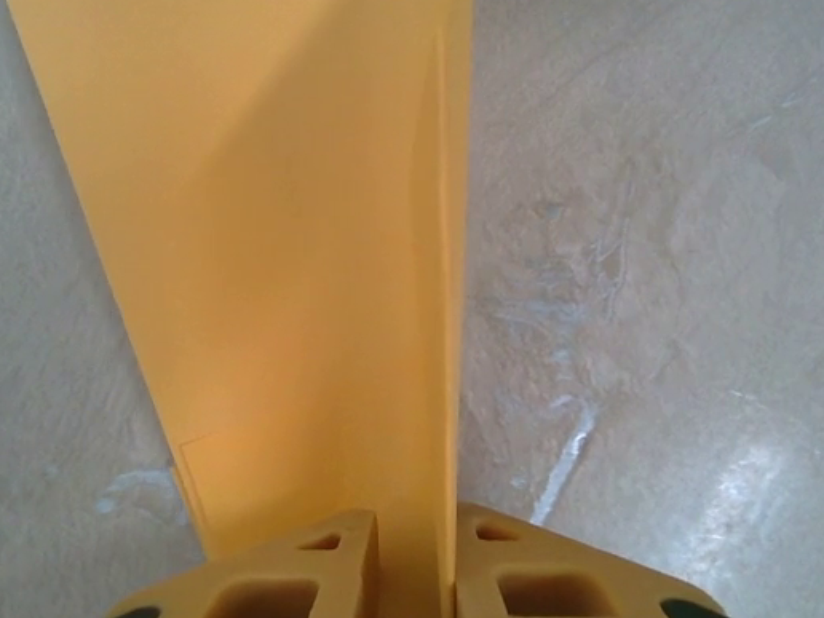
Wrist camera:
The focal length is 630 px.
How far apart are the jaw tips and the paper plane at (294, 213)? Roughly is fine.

6cm.

